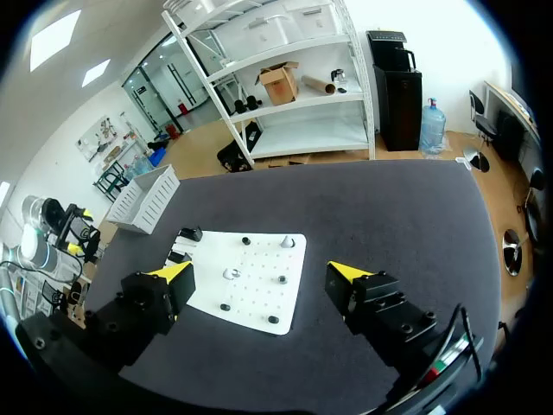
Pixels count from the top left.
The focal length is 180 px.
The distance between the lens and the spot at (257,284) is 26.0 centimetres.
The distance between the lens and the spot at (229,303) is 25.3 centimetres.
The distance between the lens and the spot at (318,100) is 108.7 centimetres.
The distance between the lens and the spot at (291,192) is 36.6 centimetres.
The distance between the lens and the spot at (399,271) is 19.0 centimetres.
